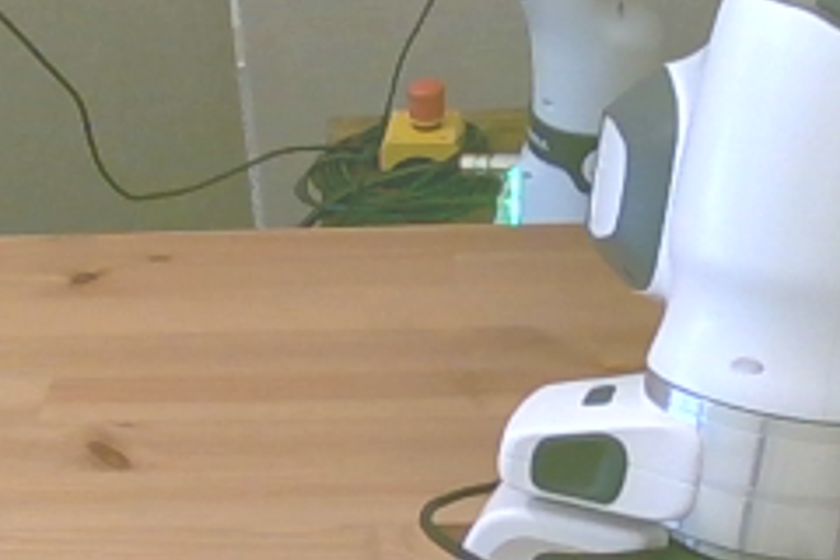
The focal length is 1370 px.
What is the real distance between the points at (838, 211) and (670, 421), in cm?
8.5
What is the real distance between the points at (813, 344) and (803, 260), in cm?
2.7
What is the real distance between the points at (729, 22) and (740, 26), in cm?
0.6
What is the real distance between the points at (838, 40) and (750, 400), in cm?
10.9
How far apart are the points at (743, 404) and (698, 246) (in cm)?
5.1
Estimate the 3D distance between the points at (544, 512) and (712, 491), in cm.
6.0
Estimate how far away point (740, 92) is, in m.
0.411
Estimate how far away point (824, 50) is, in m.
0.396
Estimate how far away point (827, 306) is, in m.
0.408
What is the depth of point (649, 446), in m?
0.437
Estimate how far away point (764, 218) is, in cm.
40.6
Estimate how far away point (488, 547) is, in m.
0.474
